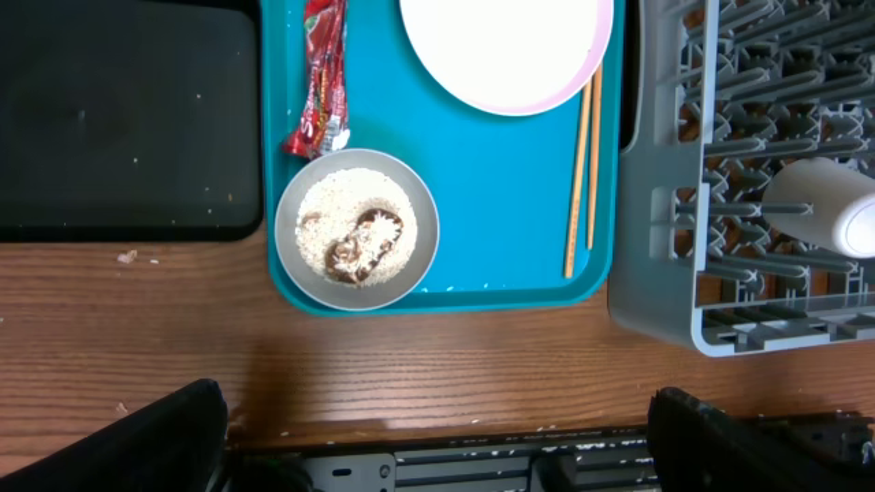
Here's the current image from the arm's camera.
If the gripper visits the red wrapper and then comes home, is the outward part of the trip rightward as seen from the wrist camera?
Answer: No.
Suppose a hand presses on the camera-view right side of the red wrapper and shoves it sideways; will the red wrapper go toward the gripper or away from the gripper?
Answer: Away from the gripper.
